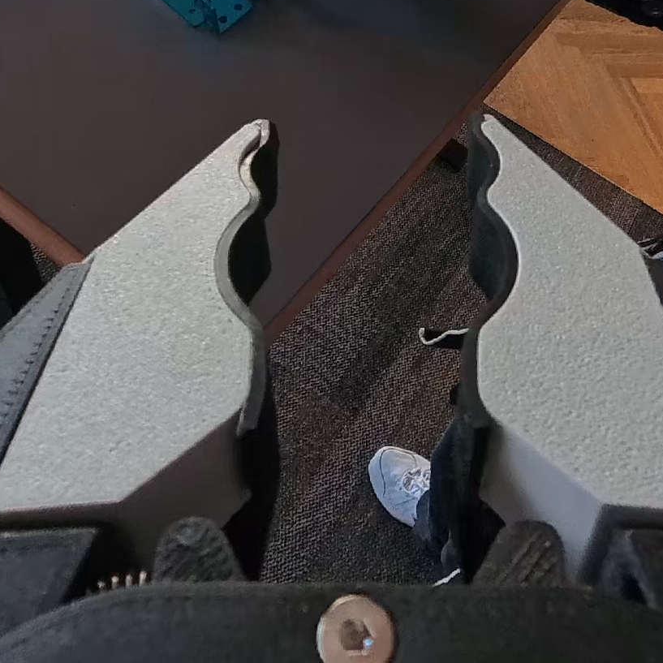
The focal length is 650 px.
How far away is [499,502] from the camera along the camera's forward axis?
3.10 inches

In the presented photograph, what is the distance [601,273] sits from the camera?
0.290ft

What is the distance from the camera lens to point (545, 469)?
70mm

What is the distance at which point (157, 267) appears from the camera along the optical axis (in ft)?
0.310

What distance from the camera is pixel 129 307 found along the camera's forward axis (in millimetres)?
89

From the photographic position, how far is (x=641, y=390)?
7.5 cm

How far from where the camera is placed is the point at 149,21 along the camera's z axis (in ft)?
0.963
